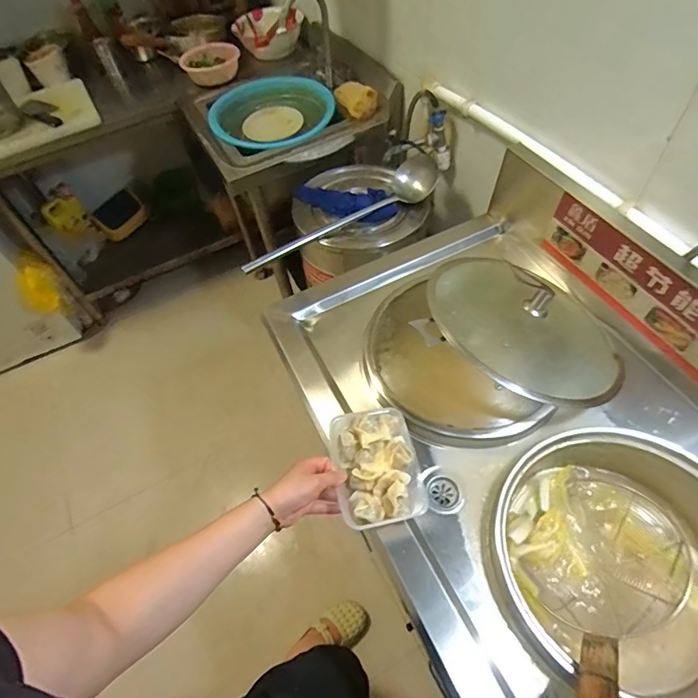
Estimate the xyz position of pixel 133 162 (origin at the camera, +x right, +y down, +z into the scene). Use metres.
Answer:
(-0.846, -0.730, 1.756)

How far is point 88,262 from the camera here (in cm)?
177.3

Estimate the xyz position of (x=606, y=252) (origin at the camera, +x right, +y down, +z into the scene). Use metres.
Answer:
(0.408, -0.153, 0.711)

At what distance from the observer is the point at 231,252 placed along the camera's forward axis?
181.4 centimetres

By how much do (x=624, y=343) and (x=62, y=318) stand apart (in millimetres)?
1705

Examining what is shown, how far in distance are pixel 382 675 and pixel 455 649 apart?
2.647 feet

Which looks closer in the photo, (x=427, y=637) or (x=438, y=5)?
(x=427, y=637)

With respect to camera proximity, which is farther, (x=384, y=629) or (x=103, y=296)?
(x=103, y=296)

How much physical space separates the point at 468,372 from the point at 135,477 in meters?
1.209

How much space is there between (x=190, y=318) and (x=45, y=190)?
0.741 m

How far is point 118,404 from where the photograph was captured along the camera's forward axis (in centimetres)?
165.4

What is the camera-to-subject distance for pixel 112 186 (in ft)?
6.016

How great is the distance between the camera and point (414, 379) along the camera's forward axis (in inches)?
28.55

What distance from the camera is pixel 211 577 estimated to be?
0.462 meters

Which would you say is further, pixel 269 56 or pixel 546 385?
pixel 269 56

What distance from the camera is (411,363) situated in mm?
730

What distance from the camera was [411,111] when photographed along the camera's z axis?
3.517ft

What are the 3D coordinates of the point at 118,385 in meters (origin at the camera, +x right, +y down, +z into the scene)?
(-0.855, 0.134, 1.660)

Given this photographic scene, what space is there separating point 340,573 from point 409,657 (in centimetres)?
27.5

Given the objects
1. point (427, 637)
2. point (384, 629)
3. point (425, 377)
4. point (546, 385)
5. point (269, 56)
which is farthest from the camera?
point (269, 56)

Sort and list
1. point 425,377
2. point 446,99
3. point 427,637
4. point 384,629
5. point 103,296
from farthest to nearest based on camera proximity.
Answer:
point 103,296
point 384,629
point 446,99
point 425,377
point 427,637

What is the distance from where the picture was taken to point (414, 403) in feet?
2.371

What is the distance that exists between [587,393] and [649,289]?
190 mm
